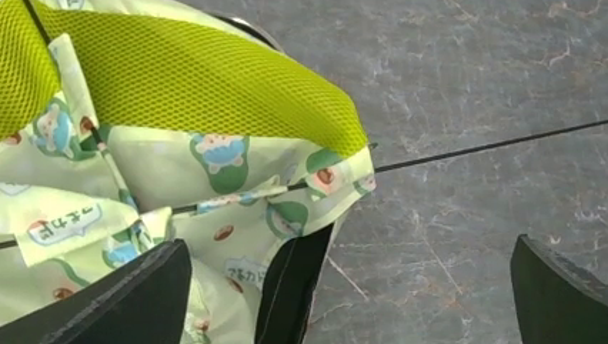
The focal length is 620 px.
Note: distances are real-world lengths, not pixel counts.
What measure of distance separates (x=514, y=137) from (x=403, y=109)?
12.2 centimetres

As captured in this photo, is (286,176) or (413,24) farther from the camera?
(413,24)

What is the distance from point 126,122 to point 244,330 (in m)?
0.180

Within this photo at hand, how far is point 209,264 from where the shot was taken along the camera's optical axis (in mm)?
474

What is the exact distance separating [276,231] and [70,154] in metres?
0.163

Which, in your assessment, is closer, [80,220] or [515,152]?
[80,220]

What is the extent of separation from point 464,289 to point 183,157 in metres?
0.269

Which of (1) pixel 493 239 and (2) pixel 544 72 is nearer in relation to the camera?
(1) pixel 493 239

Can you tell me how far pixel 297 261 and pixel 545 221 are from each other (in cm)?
26.0

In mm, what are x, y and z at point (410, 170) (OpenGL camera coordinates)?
(100, 1, -568)

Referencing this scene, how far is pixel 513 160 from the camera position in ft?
1.968

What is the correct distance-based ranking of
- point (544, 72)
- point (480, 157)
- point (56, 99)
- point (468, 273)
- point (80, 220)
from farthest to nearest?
point (544, 72)
point (480, 157)
point (468, 273)
point (56, 99)
point (80, 220)

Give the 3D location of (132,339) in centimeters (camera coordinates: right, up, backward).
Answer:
(-3.1, -3.0, -11.3)

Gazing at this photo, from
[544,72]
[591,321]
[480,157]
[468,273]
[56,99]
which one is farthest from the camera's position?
[544,72]

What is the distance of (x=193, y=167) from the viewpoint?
0.478 m

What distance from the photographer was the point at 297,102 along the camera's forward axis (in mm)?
469

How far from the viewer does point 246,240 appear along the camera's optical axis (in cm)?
48.8

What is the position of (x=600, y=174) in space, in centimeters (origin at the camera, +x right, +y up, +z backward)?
(31.1, -0.3, -62.1)

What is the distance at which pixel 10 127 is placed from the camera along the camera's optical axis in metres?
0.455

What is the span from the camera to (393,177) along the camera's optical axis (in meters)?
0.561

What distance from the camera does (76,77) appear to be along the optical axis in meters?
0.448

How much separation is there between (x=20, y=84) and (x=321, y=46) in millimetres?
262

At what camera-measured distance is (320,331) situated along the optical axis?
0.498 metres
